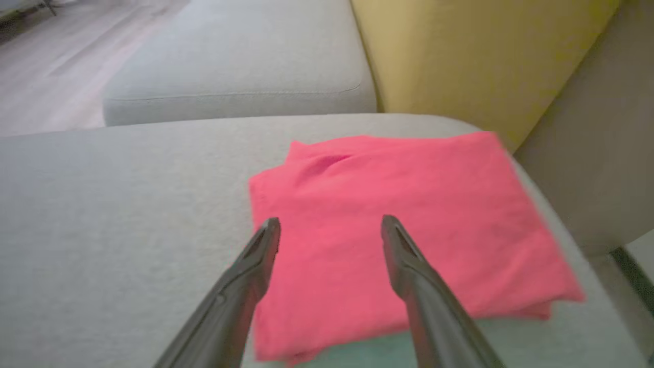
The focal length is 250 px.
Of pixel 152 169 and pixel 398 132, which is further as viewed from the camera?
pixel 398 132

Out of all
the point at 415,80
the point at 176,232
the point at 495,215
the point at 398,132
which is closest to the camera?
the point at 495,215

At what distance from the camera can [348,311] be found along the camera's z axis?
15.3 centimetres

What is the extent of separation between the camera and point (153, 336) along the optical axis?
17.1cm

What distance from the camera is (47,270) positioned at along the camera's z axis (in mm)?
194

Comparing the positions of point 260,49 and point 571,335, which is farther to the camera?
point 260,49

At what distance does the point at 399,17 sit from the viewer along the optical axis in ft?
1.34

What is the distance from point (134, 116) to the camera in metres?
0.46

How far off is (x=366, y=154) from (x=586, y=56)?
0.47m

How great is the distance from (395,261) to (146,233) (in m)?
0.23

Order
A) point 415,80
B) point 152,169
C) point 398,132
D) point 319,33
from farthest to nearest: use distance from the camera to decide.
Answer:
1. point 319,33
2. point 415,80
3. point 398,132
4. point 152,169

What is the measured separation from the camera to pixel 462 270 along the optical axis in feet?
0.53

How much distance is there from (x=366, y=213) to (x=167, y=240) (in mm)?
170

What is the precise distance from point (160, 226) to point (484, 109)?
0.53 m

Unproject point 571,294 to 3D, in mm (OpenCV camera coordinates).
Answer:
(155, 57, 153)

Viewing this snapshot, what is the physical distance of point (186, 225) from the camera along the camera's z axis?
0.22m

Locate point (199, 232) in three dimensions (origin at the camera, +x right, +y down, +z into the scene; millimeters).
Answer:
(-112, 25, 220)

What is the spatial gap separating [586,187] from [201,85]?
0.71 meters

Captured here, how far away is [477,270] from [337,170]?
12.0 centimetres

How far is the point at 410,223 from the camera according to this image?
6.99 inches

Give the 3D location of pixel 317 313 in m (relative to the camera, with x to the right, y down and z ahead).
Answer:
(-0.006, 0.067, 0.154)

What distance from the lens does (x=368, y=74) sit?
1.728 feet
